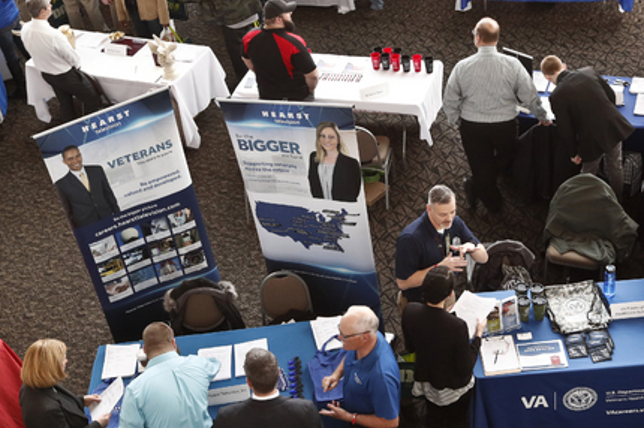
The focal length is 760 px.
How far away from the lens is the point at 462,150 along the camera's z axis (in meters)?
6.45

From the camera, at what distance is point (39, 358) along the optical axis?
340cm

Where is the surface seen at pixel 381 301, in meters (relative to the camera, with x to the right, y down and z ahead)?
(0.40, 0.58, 5.09)

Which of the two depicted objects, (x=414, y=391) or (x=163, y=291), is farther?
(x=163, y=291)

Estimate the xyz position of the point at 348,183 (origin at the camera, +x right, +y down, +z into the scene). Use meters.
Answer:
(0.15, -0.17, 4.29)

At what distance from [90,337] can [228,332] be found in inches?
58.4

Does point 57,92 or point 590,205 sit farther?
point 57,92

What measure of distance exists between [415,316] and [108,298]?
2.08 meters

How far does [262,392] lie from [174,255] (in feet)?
5.62

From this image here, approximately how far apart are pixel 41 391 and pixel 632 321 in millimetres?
2892

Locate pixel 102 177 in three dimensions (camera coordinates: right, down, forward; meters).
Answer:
(-1.22, -0.21, 4.25)

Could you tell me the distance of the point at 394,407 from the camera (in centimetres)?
340

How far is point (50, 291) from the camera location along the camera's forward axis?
5.67 metres

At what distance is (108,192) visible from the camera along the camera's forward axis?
430cm

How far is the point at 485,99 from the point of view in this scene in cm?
506

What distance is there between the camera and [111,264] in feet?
14.8

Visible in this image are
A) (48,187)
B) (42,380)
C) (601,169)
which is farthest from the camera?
(48,187)

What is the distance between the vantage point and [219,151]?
686cm

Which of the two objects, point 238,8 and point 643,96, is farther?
point 238,8

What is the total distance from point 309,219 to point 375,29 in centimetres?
429

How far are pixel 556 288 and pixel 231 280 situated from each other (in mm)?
2411

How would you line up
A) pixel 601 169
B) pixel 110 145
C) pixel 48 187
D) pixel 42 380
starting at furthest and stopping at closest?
pixel 48 187 > pixel 601 169 > pixel 110 145 > pixel 42 380

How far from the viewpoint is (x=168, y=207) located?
14.9 feet
